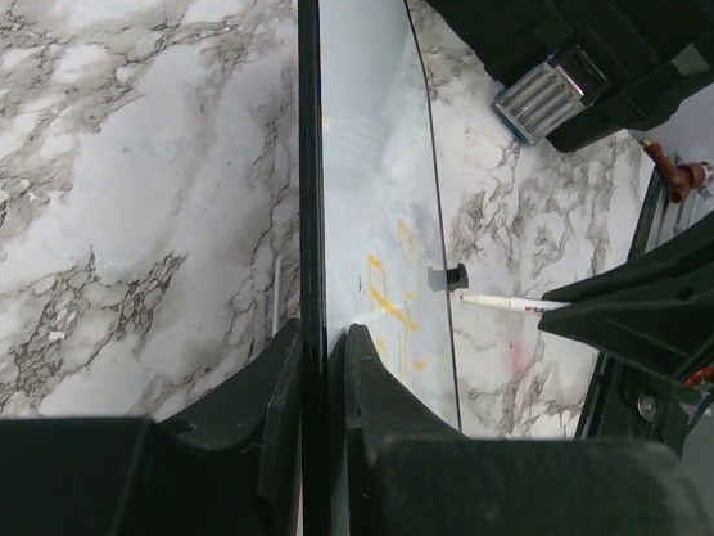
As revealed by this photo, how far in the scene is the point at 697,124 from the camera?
0.700 meters

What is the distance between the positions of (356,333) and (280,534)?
5.5cm

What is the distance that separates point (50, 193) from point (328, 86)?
0.230 metres

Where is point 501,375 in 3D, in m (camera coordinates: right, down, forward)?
(0.129, 0.097, 0.452)

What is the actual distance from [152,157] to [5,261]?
0.367 feet

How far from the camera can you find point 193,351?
0.319 m

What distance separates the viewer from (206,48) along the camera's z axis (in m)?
0.385

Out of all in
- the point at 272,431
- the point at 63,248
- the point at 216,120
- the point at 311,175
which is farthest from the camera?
the point at 216,120

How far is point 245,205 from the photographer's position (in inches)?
14.41

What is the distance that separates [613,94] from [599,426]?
0.328 meters

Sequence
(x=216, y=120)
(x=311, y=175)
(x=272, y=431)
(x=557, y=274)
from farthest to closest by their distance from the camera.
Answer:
(x=557, y=274) → (x=216, y=120) → (x=311, y=175) → (x=272, y=431)

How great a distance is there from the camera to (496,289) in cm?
47.9

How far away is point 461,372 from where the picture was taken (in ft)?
1.409

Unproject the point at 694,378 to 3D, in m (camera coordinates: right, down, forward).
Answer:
(0.192, 0.063, 0.288)

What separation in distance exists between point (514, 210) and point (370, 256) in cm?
38.3

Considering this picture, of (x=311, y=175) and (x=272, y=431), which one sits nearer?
(x=272, y=431)

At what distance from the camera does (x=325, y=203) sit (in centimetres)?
13.9

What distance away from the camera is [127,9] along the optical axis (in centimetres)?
36.0

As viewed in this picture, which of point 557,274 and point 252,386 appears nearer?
point 252,386

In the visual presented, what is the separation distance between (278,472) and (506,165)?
1.668 ft

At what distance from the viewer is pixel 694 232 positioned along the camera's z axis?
27.2 cm

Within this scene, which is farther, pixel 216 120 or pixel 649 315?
pixel 216 120

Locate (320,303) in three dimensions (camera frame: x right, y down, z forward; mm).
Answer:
(-9, 9, 129)
